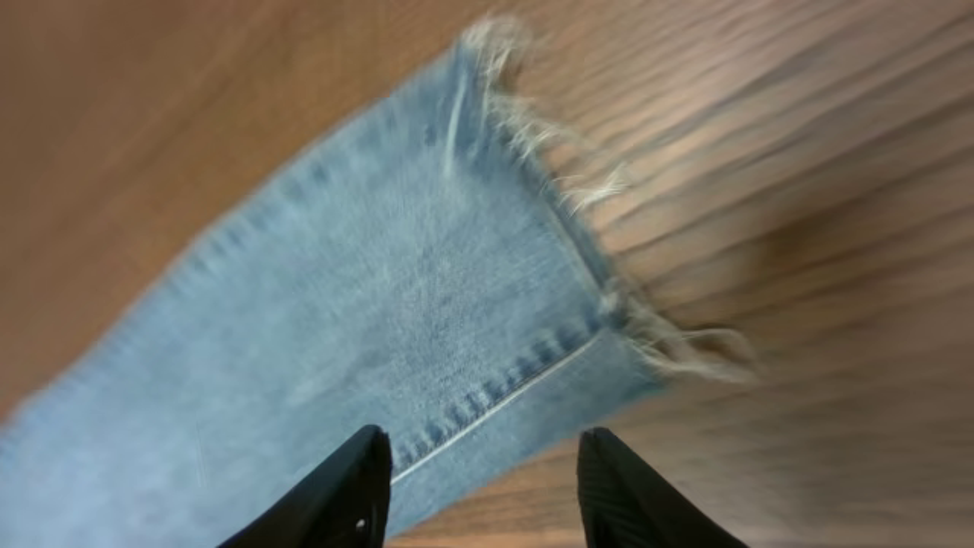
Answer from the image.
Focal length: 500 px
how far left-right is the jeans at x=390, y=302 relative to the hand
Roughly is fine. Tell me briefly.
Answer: Around 36mm left.
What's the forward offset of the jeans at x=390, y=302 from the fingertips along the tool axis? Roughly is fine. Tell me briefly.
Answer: About 94mm along the axis.
